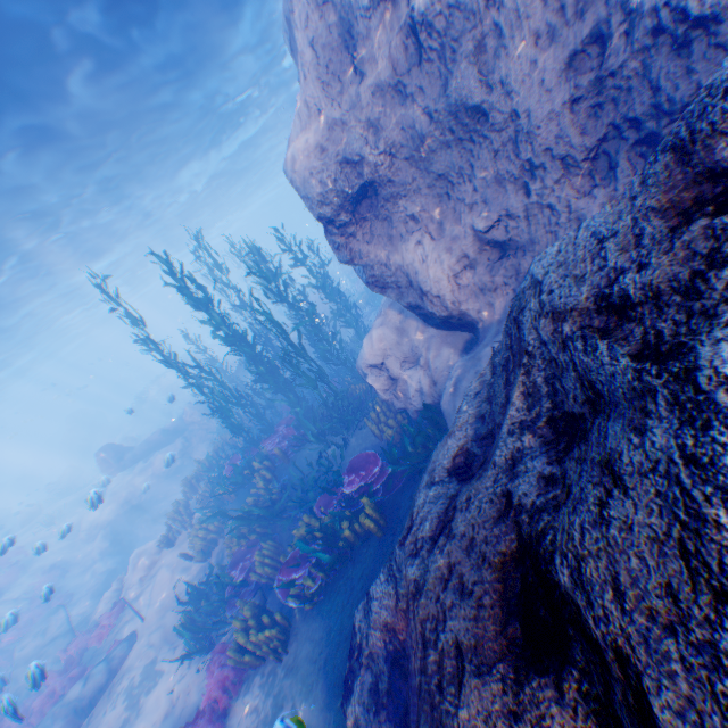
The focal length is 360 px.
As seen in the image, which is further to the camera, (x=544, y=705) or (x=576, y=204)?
(x=576, y=204)

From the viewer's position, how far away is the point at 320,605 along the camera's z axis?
22.1ft

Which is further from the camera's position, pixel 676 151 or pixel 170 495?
pixel 170 495

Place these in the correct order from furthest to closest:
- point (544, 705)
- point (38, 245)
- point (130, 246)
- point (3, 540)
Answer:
point (130, 246) → point (38, 245) → point (3, 540) → point (544, 705)

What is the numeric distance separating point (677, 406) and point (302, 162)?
760cm

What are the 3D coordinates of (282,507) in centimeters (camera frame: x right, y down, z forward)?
(-215, 380, 962)

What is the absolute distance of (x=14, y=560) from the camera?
21750mm

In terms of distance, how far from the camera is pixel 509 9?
15.8 feet

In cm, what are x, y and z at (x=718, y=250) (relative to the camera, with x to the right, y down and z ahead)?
(169, -54, 173)

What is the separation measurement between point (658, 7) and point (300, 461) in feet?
35.3

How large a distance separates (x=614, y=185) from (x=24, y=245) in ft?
72.2

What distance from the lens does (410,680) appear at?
3.72 metres

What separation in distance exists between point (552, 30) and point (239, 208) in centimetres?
5040

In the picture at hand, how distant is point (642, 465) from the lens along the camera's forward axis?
64.3 inches

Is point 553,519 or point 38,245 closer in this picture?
point 553,519

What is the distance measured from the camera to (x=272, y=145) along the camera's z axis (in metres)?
31.6

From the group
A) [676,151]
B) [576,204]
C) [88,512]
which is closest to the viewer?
[676,151]

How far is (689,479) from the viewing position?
4.67 ft

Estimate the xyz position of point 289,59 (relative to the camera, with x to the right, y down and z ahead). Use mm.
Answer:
(-3867, -15791, 18891)

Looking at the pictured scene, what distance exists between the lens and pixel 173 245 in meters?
39.0

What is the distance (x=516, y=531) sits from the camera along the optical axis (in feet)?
7.82

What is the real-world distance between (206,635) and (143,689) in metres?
2.39

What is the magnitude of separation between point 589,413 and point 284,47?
2214 centimetres
